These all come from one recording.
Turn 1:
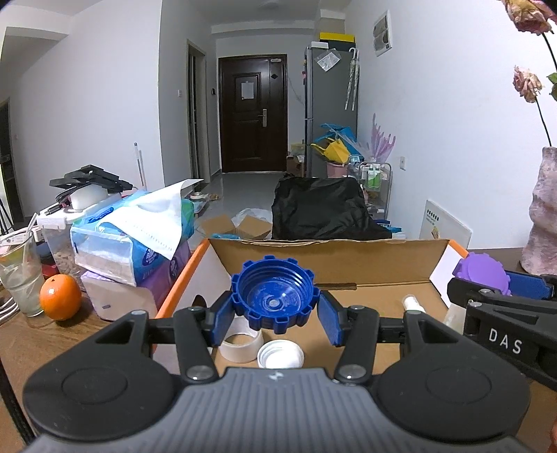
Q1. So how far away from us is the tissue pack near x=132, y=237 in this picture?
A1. 22.7 cm

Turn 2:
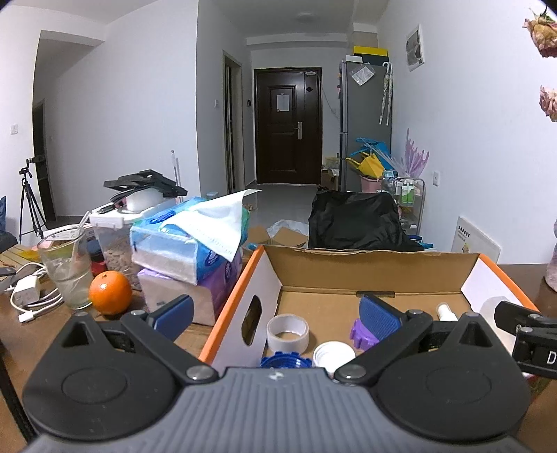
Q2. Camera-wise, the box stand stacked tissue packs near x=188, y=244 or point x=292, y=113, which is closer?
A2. The box stand stacked tissue packs near x=188, y=244

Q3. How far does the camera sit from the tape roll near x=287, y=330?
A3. 28.1 cm

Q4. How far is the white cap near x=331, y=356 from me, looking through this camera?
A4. 23.2 cm

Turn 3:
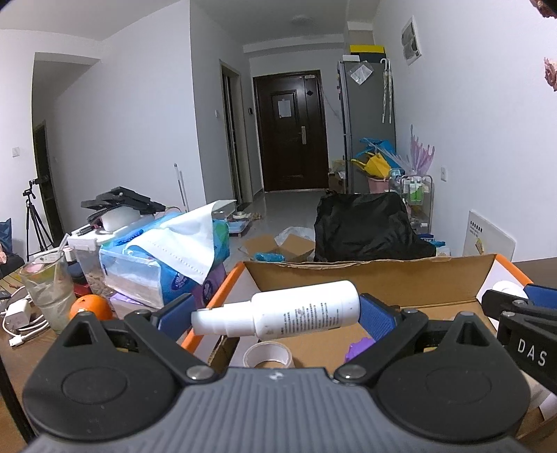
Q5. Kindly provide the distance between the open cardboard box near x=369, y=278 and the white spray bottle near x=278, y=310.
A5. 18.5 cm

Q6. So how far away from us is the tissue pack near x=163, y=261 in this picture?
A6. 23.2 cm

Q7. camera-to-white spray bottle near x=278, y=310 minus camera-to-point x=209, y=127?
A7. -249.9 cm

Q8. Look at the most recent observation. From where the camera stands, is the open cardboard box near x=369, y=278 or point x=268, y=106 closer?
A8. The open cardboard box near x=369, y=278

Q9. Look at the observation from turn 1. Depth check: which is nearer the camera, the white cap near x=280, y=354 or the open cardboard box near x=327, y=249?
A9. The white cap

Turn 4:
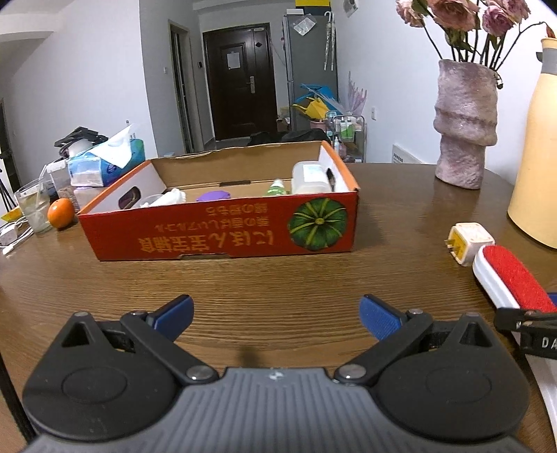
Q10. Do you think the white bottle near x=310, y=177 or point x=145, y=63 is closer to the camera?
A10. The white bottle near x=310, y=177

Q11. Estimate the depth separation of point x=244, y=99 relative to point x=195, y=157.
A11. 372.1 cm

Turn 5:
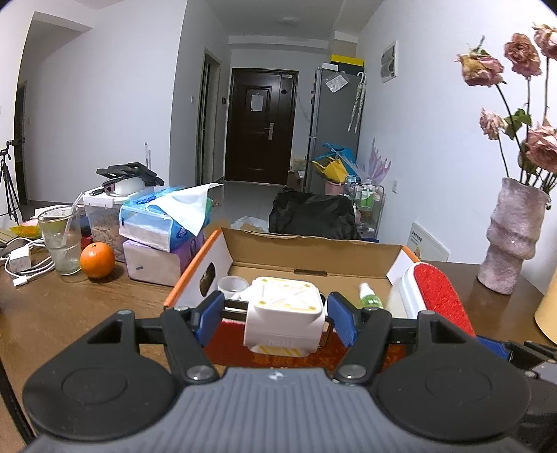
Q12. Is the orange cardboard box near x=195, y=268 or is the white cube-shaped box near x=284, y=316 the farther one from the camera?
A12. The orange cardboard box

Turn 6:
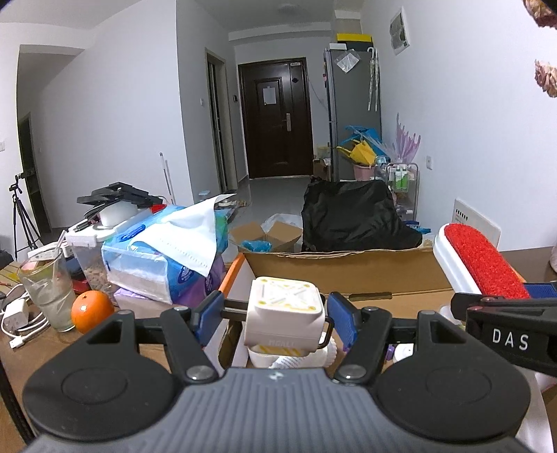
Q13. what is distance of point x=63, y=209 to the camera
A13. 278.9 cm

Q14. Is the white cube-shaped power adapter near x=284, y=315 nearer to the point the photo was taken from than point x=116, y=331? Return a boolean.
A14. False

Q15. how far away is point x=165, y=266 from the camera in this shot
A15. 22.8 cm

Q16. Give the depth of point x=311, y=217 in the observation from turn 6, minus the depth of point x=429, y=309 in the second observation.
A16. 98.5 cm

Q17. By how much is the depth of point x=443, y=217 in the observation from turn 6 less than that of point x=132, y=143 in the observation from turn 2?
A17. 113.0 cm

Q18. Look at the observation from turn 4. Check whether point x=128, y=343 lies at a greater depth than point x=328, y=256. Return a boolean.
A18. False

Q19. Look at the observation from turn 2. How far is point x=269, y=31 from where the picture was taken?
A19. 335.7 cm

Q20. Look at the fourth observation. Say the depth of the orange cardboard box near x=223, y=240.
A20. 26.8 cm

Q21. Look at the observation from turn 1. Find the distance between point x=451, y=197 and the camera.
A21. 103.3 cm

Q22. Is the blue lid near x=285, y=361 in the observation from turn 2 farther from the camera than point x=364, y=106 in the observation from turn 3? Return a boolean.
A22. False

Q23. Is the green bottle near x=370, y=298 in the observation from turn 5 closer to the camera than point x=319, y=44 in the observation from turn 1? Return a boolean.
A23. True

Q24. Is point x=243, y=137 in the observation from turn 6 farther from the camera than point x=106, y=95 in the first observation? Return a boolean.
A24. True

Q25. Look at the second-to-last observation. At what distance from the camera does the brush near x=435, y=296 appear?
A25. 18.4 cm

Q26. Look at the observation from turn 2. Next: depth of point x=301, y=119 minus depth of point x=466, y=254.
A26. 388.7 cm

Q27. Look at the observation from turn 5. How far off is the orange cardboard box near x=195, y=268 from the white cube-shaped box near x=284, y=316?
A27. 21.1 cm

